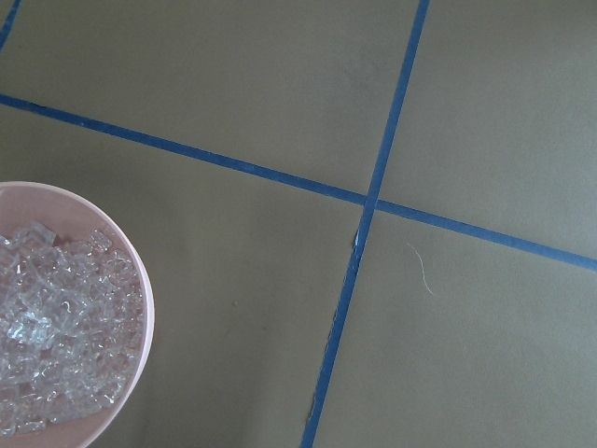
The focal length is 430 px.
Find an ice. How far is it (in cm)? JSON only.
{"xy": [71, 301], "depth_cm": 34.0}
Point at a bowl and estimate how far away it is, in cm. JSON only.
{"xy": [67, 214], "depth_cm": 33.9}
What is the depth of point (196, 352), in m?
0.381
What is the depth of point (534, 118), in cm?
42.6
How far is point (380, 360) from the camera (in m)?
0.382
